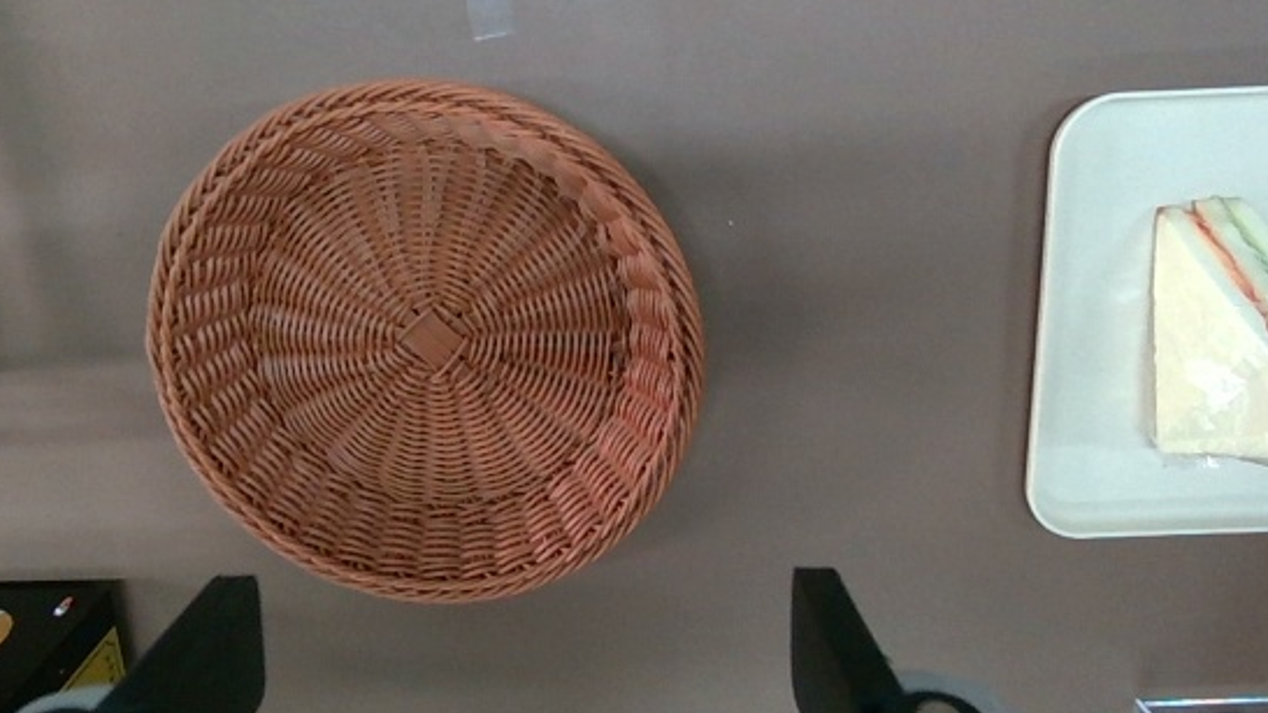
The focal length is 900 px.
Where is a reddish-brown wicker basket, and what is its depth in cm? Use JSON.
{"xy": [428, 344], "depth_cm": 52.3}
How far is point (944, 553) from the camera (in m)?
0.555
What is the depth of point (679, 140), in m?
0.500
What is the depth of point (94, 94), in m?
0.507
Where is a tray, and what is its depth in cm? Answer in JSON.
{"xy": [1129, 154], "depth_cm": 49.0}
